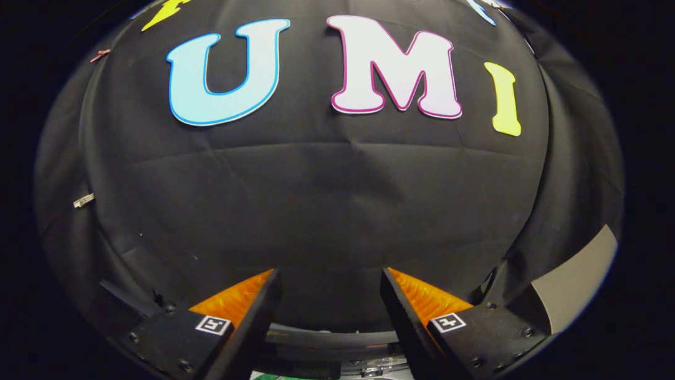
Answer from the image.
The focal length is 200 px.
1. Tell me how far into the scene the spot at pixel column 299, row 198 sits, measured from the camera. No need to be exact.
Roughly 45cm
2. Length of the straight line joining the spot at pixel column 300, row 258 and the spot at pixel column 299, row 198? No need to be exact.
Roughly 20cm
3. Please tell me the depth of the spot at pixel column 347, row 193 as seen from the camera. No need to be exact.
Roughly 46cm
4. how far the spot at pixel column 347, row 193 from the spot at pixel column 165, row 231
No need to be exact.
Roughly 54cm
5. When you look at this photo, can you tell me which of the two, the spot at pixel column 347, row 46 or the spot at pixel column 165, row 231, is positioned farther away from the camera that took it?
The spot at pixel column 165, row 231
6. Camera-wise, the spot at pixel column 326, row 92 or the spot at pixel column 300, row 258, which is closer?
The spot at pixel column 326, row 92
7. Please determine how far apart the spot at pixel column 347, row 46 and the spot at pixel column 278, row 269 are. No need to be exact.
Roughly 66cm
